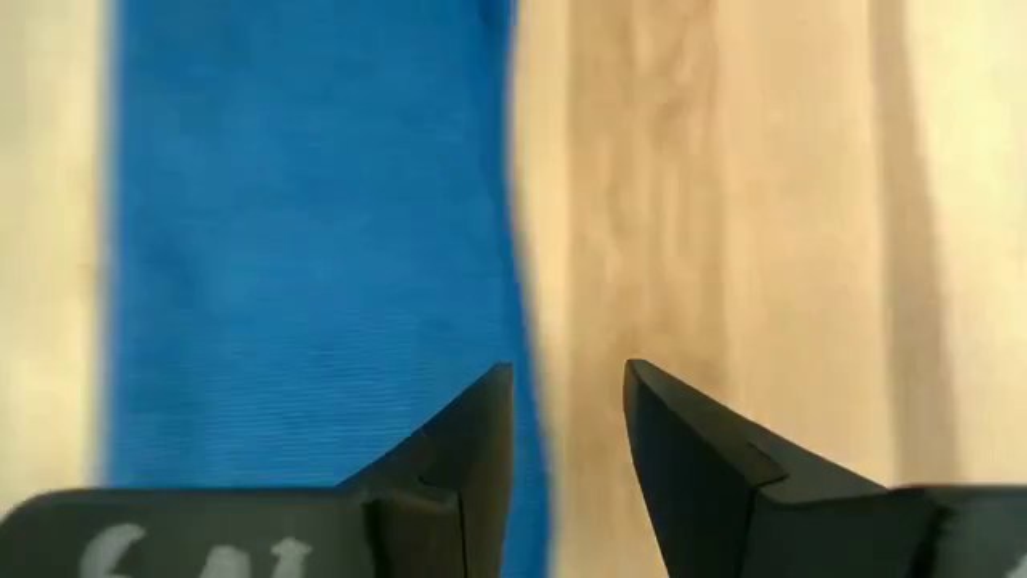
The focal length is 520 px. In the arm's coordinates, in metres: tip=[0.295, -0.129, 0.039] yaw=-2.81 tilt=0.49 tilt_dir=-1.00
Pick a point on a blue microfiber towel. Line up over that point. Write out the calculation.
Blue microfiber towel: pixel (315, 307)
Spot straight below the gripper: (572, 378)
Offset right in the image ≈ -0.081 m
Offset up in the image ≈ 0.023 m
Image right, in the arm's axes = (cos(yaw), sin(yaw)) = (cos(-2.81), sin(-2.81)) = (-0.946, -0.326)
Image up, in the arm's axes = (-sin(yaw), cos(yaw)) = (0.326, -0.946)
Move = offset right * image right + offset up * image up = -0.081 * (-0.946, -0.326) + 0.023 * (0.326, -0.946) = (0.084, 0.005) m
Goal = tip + move = (0.295, -0.129) + (0.084, 0.005) = (0.379, -0.124) m
Length of the move = sqrt(0.084^2 + 0.005^2) = 0.084 m
Lined up before moving (within 0.02 m)? 0.084 >= 0.02, so no
